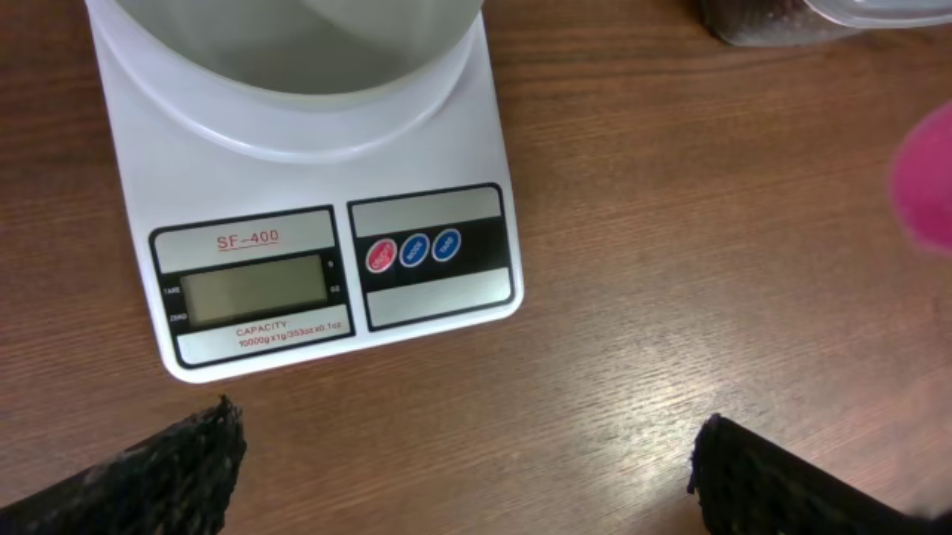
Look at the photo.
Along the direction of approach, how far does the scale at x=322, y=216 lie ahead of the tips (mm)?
About 116 millimeters, forward only.

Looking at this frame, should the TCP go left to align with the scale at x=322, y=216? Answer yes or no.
Yes.

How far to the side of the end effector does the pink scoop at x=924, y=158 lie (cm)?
Close to 12.6 centimeters right.

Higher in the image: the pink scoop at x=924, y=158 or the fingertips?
In the image, the pink scoop at x=924, y=158 appears higher than the fingertips.

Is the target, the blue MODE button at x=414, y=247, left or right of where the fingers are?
That's left.

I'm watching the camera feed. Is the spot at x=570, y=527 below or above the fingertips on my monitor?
The spot at x=570, y=527 appears below the fingertips in the image.

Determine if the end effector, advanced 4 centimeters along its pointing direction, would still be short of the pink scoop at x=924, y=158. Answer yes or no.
Yes.

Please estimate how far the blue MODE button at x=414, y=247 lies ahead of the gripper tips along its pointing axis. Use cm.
Something like 12.2 centimeters.

